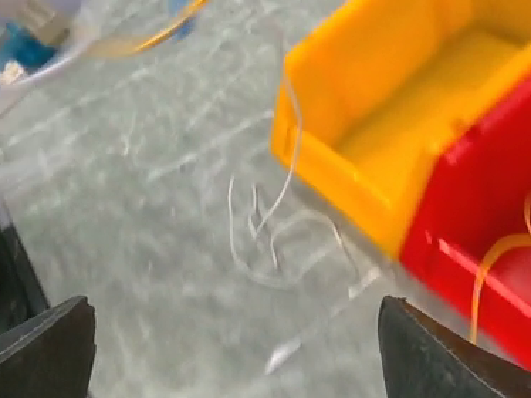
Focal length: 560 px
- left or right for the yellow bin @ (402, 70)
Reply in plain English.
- Right, I think.
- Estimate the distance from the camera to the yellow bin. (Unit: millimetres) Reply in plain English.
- About 373 mm from the camera.
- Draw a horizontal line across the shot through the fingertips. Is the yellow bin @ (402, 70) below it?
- No.
